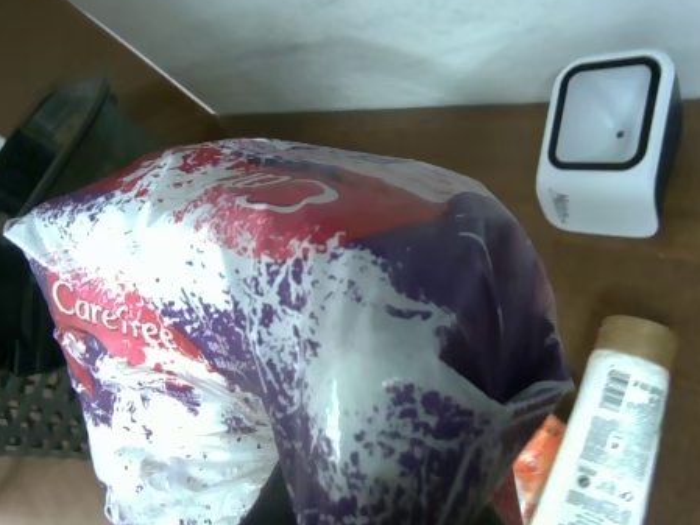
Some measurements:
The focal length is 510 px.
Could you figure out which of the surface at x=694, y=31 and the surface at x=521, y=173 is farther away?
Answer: surface at x=521, y=173
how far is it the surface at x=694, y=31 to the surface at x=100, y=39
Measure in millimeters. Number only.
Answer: 931
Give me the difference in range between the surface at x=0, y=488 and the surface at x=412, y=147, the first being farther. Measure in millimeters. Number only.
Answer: 246
